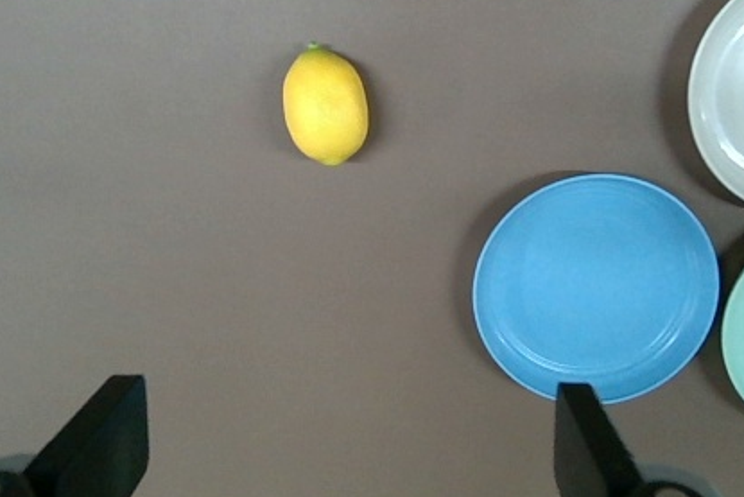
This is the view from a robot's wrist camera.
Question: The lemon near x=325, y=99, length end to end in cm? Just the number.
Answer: 8.6

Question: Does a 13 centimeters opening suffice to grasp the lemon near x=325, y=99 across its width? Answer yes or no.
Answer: yes

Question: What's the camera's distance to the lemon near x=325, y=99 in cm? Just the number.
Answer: 50.5

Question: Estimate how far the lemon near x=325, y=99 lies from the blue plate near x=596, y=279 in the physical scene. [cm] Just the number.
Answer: 27.1

